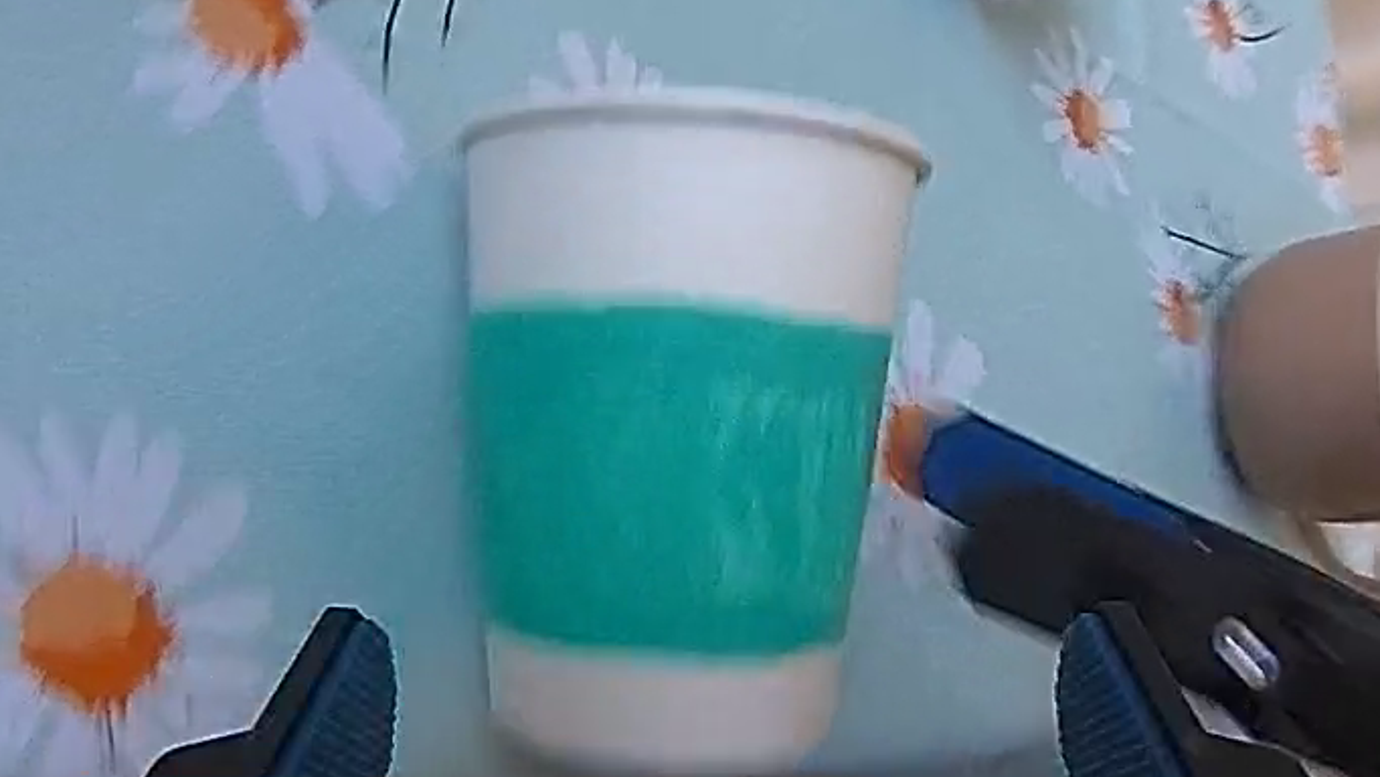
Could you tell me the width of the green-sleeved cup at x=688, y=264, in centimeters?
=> Roughly 6.0 centimeters.
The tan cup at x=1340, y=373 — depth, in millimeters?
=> Roughly 349 millimeters.
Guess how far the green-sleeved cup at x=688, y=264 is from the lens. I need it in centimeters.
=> Roughly 16.6 centimeters.
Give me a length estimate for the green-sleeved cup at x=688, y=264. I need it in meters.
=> Roughly 0.097 meters.
